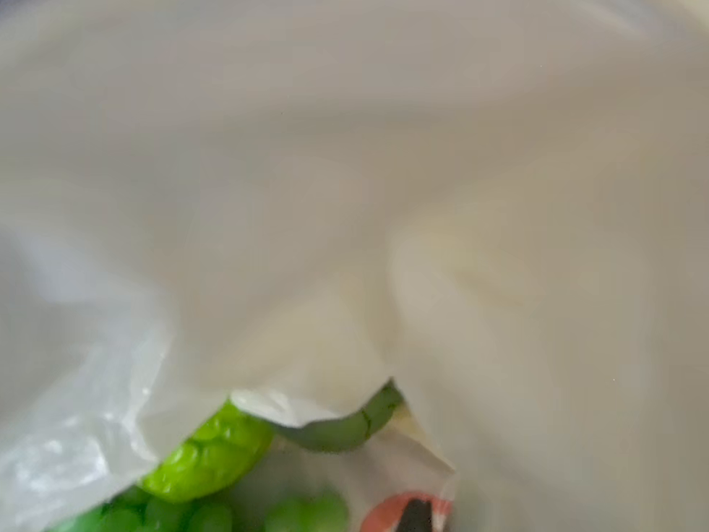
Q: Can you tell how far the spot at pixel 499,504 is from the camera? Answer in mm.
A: 85 mm
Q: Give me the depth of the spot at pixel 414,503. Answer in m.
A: 0.084 m
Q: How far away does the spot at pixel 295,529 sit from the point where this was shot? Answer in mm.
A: 205 mm
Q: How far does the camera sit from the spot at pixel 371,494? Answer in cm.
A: 20.9 cm
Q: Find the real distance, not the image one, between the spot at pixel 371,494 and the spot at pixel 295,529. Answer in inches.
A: 1.2 in
